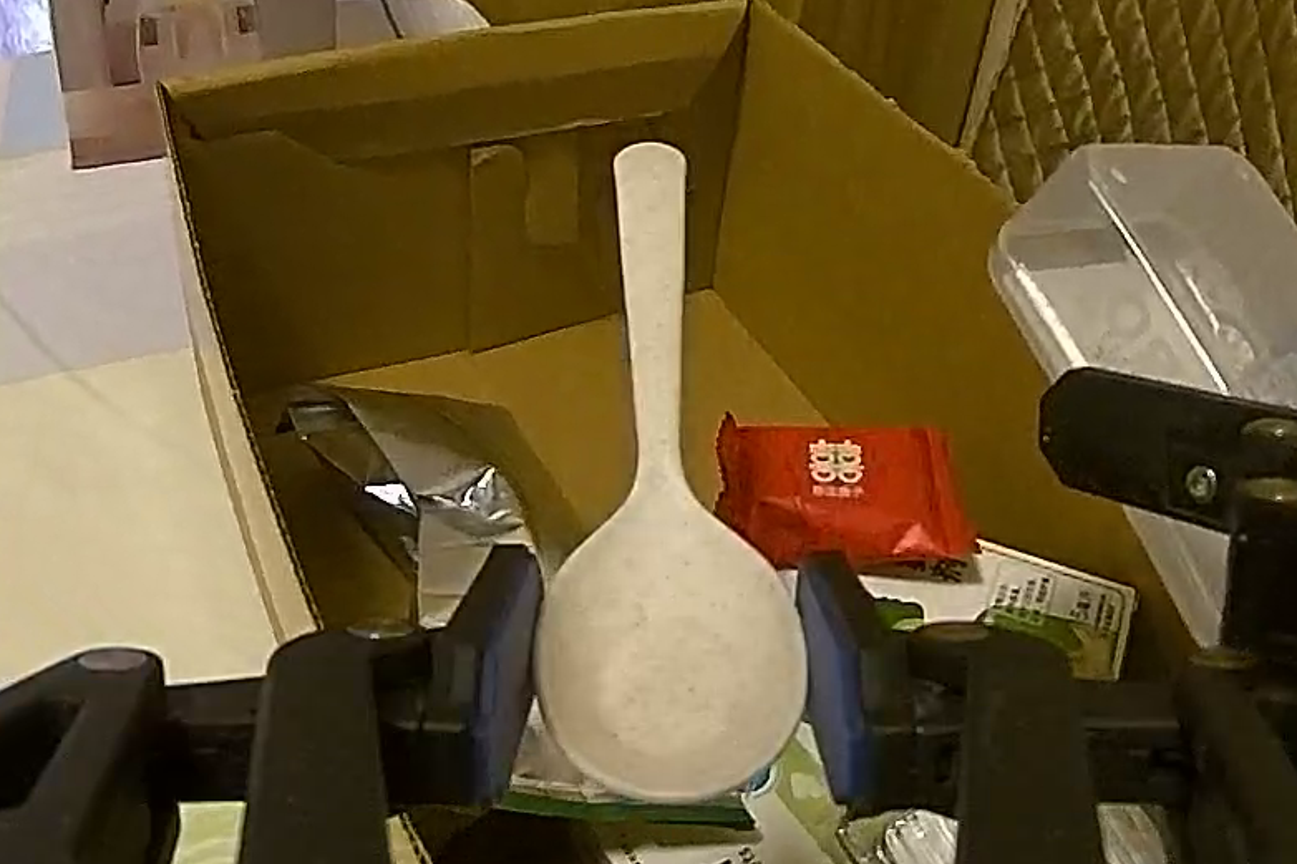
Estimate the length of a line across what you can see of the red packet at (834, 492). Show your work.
Real size ~ 6.4 cm
Endpoints: (719, 490), (961, 496)
Apparent size = sqrt((961 - 719)**2 + (496 - 490)**2) = 242 px
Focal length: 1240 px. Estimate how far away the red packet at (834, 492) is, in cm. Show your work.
Distance from the camera = focal length * real size / apparent size = 1240 * 6.4 / 242 = 32.8 cm
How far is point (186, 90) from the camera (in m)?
0.35
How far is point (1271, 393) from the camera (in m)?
0.17
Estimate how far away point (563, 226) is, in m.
0.45
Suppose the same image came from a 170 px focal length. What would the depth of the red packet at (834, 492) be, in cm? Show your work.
Distance from the camera = focal length * real size / apparent size = 170 * 6.4 / 242 = 4.5 cm
